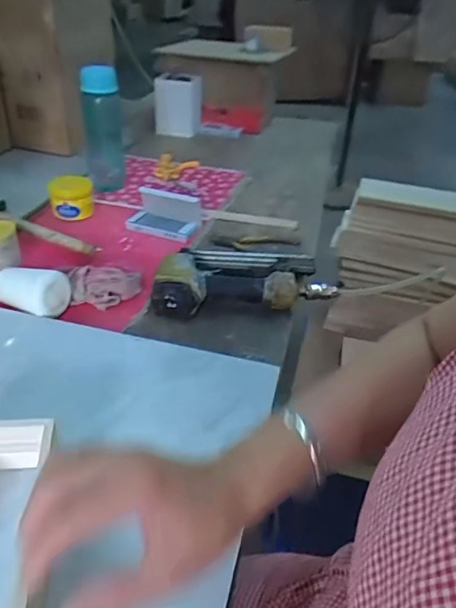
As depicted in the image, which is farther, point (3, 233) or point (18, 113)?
point (18, 113)

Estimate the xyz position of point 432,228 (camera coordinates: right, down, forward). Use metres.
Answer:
(0.396, -0.146, 0.915)

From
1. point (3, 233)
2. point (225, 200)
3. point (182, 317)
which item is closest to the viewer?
point (182, 317)

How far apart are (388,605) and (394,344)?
8.93 inches

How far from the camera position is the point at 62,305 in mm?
636

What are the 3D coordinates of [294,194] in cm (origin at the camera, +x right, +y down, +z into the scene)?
(15.1, -25.0, 107.9)

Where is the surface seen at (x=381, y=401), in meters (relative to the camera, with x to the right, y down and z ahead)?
(0.120, 0.076, 0.368)

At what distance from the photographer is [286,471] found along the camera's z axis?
31.5 cm

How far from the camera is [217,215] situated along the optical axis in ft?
3.007

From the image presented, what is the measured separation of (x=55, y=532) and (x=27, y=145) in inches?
45.08

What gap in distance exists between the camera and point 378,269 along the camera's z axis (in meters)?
0.934

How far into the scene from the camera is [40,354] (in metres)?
0.547

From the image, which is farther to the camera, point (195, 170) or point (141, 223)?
point (195, 170)

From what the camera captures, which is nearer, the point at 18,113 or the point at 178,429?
the point at 178,429

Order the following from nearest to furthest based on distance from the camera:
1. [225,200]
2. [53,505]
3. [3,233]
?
[53,505], [3,233], [225,200]

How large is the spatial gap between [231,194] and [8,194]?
1.625 ft

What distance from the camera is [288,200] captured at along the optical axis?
1022mm

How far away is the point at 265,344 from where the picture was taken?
1.990 ft

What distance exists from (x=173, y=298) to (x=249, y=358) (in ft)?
0.419

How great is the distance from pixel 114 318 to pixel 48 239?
232mm

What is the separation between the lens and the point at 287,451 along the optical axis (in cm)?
31.8

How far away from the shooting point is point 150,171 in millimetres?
1111

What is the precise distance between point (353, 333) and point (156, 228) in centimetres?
51.7
